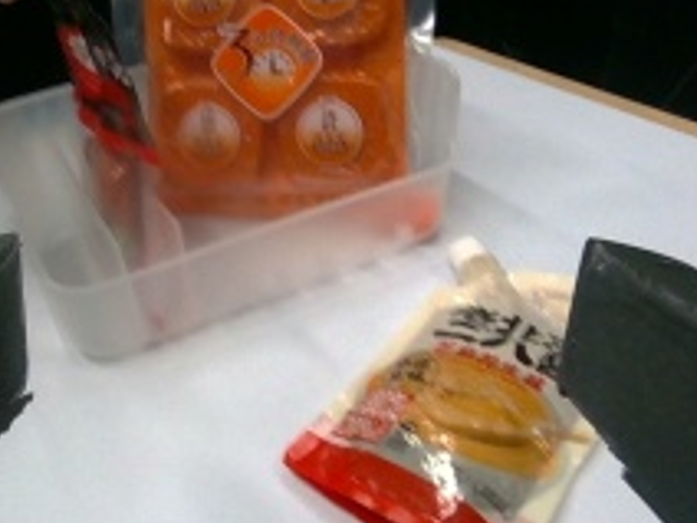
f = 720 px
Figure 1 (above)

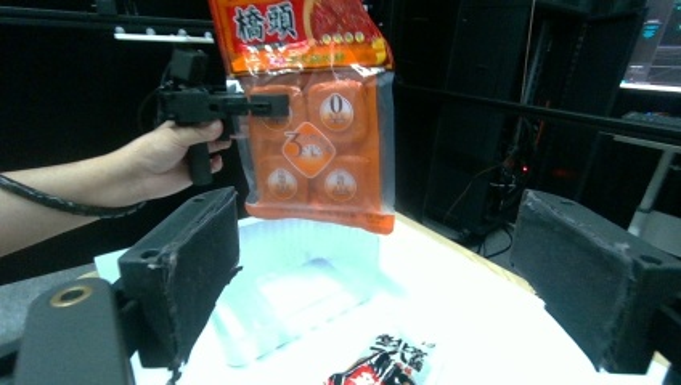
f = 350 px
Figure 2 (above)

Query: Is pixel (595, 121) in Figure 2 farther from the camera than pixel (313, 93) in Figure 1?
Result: yes
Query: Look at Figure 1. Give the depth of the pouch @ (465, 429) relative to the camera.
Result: 279 mm
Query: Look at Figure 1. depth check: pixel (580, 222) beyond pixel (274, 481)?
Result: yes
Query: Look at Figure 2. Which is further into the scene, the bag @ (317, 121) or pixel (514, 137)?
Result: pixel (514, 137)
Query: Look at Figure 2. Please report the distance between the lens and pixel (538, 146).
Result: 1968 mm
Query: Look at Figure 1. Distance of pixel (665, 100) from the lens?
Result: 1598 mm
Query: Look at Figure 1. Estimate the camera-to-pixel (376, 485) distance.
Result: 264 mm
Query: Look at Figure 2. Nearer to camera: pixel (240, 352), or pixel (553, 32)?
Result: pixel (240, 352)
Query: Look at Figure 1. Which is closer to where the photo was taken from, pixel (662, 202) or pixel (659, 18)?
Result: pixel (662, 202)
